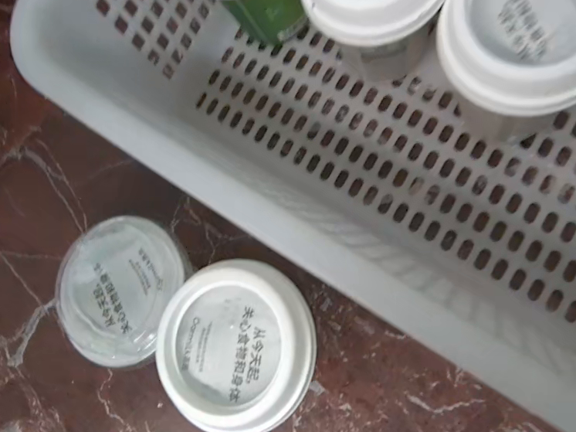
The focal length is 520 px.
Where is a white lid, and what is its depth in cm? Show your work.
Pixel: (235, 353)
Edge pixels: (162, 337), (314, 361)
Apparent size = √((314 − 162)² + (361 − 337)²) = 154 px
Actual size ≈ 6.8 cm
Distance from the camera = focal length × actual size / apparent size = 520 × 6.8 / 154 = 23.0 cm
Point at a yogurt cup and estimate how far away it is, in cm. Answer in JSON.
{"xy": [540, 8], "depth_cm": 21.3}
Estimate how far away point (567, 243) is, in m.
0.260
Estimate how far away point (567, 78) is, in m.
0.198
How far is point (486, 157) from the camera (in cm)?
27.7
